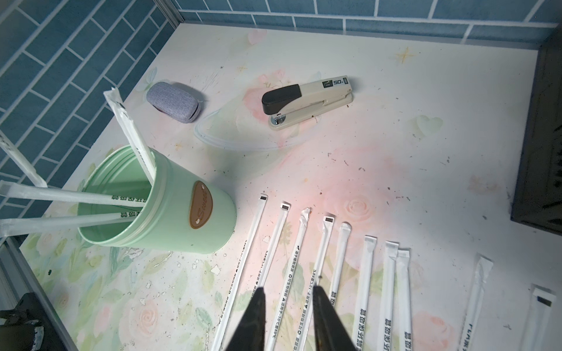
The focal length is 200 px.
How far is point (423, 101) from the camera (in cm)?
31.1
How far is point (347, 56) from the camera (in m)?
0.386
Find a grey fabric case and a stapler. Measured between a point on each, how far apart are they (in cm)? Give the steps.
Grey fabric case: at (172, 100), depth ≈ 43.6 cm
Stapler: at (291, 104), depth ≈ 32.7 cm
Difference across the image ≈ 26.3 cm
Depth difference = 43.6 − 32.7 = 10.9 cm
Straight-line distance = √(difference across the image² + depth difference²) = √(26.3² + 10.9²) = 28.5 cm
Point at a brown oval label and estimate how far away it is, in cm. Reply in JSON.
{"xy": [202, 200], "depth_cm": 25.5}
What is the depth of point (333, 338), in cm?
6.4
